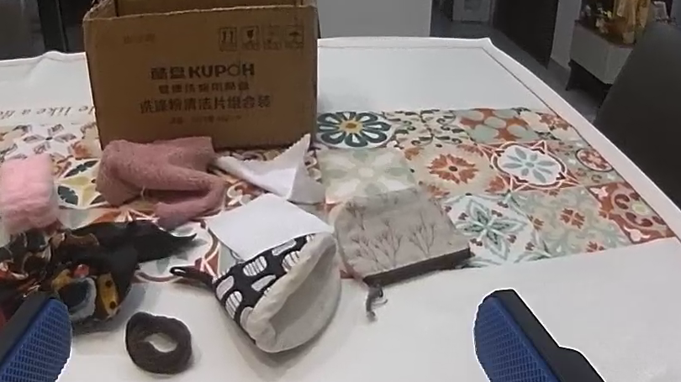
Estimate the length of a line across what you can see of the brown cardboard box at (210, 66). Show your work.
Real size ≈ 22.7 cm
Opposite edges: (89, 71), (316, 63)
Size in the image = √((316 − 89)² + (71 − 63)²) = 227 px
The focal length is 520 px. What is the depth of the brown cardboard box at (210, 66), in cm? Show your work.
Distance = focal length × real size ÷ size in the image = 520 × 22.7 ÷ 227 = 52.0 cm
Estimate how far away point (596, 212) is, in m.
0.426
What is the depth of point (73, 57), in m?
0.865
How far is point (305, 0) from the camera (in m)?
0.555
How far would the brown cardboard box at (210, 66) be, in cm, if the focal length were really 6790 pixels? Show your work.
Distance = focal length × real size ÷ size in the image = 6790 × 22.7 ÷ 227 = 679.0 cm
